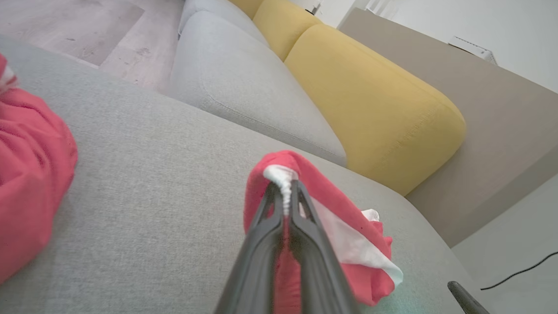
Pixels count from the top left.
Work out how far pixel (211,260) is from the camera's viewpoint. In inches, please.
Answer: 8.2 inches.
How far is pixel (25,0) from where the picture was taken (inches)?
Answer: 42.3 inches.
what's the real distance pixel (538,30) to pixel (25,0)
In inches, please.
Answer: 91.8 inches.
